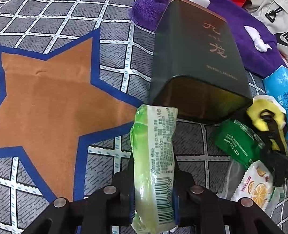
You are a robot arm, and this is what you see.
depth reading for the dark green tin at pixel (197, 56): 11cm
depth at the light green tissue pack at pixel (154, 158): 8cm
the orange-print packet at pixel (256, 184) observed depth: 13cm
